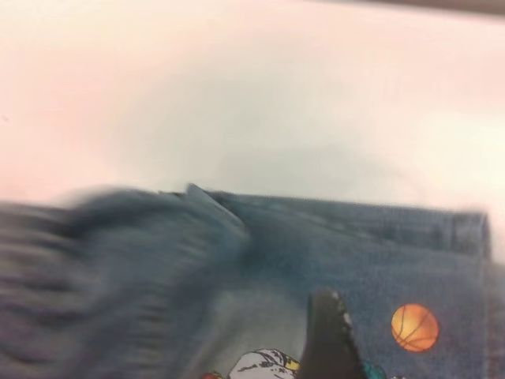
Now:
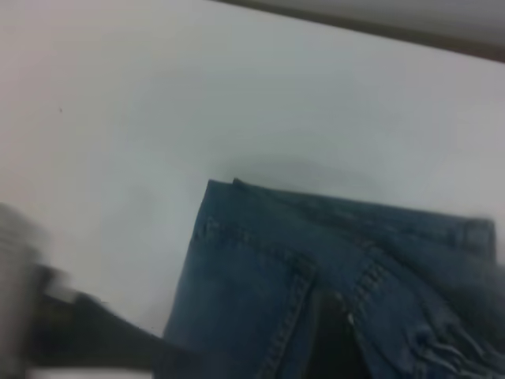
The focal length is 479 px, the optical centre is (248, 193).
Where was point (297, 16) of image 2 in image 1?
out of view
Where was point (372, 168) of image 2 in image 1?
[342, 163]
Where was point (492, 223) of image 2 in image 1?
[485, 215]
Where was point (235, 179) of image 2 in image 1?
[193, 187]
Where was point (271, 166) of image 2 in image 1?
[232, 170]
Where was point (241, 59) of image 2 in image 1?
[190, 52]
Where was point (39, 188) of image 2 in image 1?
out of view
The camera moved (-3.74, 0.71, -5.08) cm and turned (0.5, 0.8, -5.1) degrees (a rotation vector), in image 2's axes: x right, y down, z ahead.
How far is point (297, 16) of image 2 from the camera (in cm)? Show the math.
In image 1: out of view, so can't triangulate
Estimated depth ~ 46.9 cm
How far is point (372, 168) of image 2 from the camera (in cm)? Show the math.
In image 1: (342, 163)
Lens distortion: small
Without the rotation = (342, 163) rotated by (-0.5, -0.8, 5.1) degrees = (337, 175)
Parallax in x = 337 - 372 = -35 px
Pixels from centre = 337 - 248 = 89 px
Depth = (focal length * move right - pixels from centre * move ahead) / parallax = (479 * (-3.74) - 89 * (-5.08)) / (-35) = (-1791.46 - (-452.12)) / (-35) = -1339.34 / (-35) = 38.3 cm
